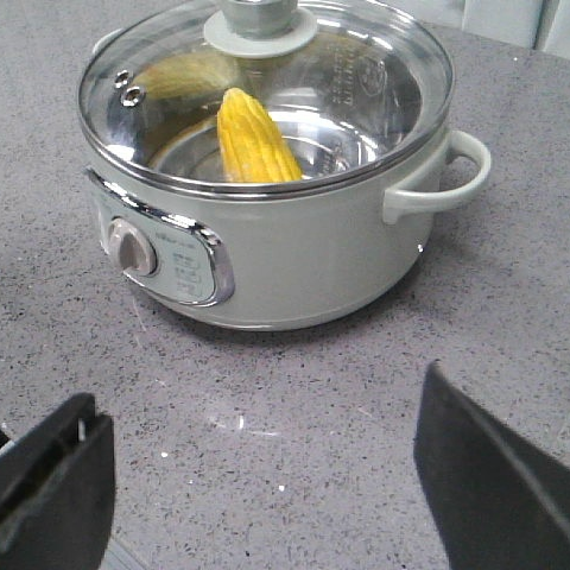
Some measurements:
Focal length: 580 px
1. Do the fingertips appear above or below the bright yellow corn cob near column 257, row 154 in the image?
below
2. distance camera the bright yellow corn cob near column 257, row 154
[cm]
40.3
